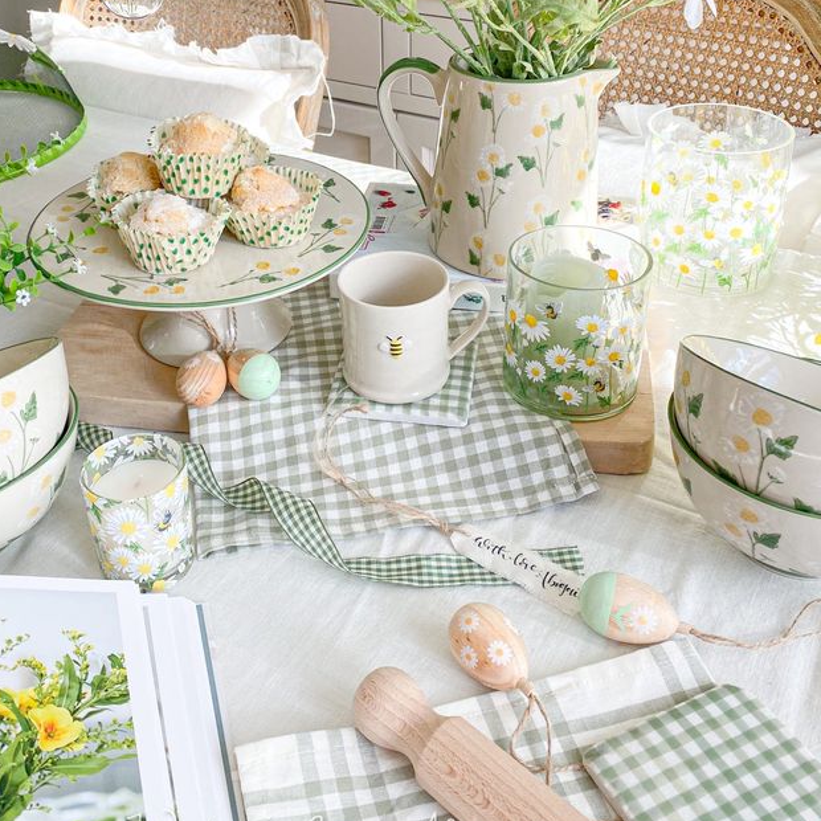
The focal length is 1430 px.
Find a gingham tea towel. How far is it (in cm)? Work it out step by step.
Location: (379, 452)
Edge pixels: (192, 432), (589, 464)
Size in the image = sqrt((589 - 192)^2 + (464 - 432)^2) = 398 px
True size ≈ 25.9 cm
Depth = focal length * true size / size in the image = 1430 * 25.9 / 398 = 93.1 cm
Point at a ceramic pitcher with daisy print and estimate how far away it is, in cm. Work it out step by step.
Location: (499, 158)
Edge pixels: (423, 197), (616, 73)
Size in the image = sqrt((616 - 423)^2 + (197 - 73)^2) = 229 px
True size ≈ 16.7 cm
Depth = focal length * true size / size in the image = 1430 * 16.7 / 229 = 104.3 cm
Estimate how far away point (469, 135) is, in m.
1.036
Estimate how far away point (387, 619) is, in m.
0.829
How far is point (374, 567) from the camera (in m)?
0.850
